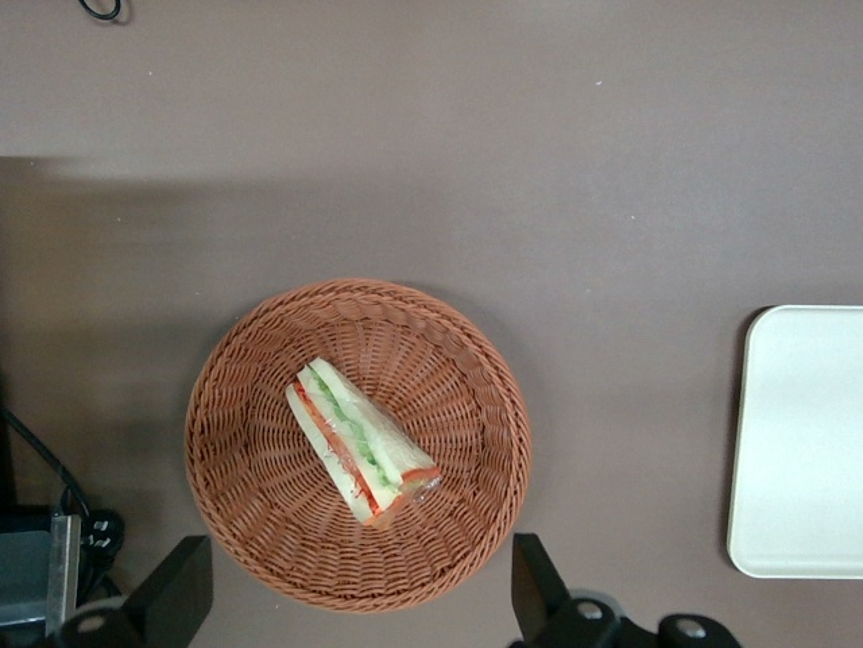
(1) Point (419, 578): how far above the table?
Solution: 42 mm
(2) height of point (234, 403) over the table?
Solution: 26 mm
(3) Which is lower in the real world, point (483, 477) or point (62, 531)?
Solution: point (483, 477)
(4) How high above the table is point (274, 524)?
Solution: 18 mm
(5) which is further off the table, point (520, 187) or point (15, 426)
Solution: point (15, 426)
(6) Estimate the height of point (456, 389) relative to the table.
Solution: 15 mm
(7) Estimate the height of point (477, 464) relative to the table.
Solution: 16 mm
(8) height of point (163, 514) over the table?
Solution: 0 mm
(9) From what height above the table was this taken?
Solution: 479 mm
